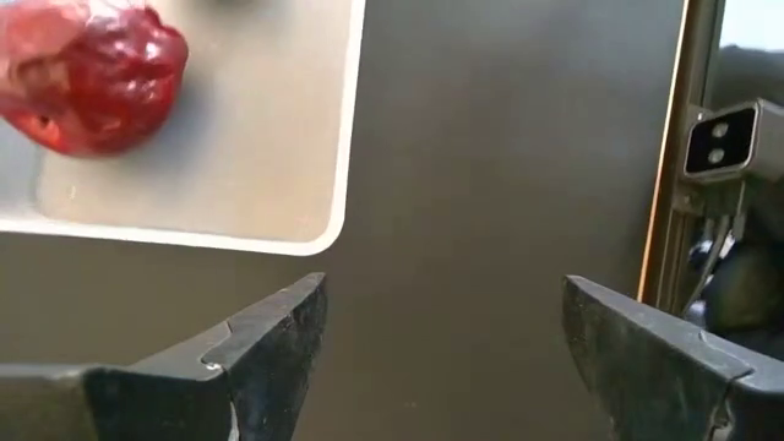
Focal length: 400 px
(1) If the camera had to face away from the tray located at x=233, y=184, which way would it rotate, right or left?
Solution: right
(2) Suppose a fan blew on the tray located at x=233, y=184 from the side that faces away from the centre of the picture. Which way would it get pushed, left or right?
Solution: right
